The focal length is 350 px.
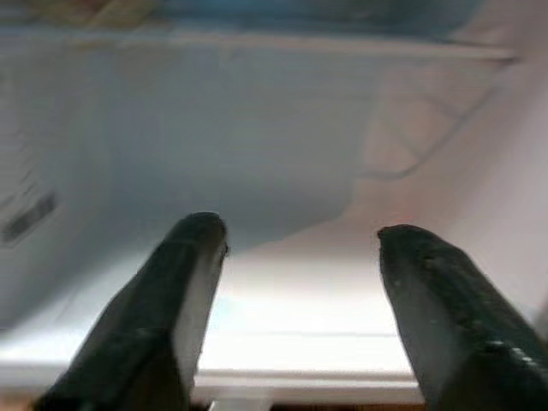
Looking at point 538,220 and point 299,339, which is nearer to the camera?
point 538,220

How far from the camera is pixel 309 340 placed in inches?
9.99

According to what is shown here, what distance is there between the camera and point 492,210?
0.234m

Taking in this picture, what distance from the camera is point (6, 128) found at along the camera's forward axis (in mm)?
243

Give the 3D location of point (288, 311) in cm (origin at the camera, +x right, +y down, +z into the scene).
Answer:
(1.1, 8.9, 27.7)

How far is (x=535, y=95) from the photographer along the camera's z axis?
20.2cm

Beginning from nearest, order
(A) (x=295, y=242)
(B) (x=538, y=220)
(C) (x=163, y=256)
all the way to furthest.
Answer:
1. (C) (x=163, y=256)
2. (B) (x=538, y=220)
3. (A) (x=295, y=242)

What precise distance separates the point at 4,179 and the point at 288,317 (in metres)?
0.230

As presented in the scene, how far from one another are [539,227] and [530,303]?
4.5cm

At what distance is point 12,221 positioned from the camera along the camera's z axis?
0.253 meters

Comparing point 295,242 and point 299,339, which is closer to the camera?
point 299,339

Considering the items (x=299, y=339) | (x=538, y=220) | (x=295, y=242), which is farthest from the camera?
(x=295, y=242)

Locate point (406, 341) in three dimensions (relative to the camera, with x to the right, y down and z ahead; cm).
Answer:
(3.0, 3.2, 7.9)

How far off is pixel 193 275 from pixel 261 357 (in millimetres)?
198

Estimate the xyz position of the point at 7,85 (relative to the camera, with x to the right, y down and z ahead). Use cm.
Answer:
(-18.7, -8.0, 24.2)

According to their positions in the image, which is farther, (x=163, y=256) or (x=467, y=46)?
(x=467, y=46)

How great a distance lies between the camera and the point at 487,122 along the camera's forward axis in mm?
240

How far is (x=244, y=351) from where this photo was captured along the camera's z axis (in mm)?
245

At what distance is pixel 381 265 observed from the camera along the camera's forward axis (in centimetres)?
9.4

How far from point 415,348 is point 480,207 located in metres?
0.210

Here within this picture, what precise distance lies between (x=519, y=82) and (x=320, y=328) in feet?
0.697

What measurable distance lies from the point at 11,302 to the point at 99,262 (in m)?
0.075

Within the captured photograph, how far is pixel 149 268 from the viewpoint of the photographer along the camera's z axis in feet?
0.221
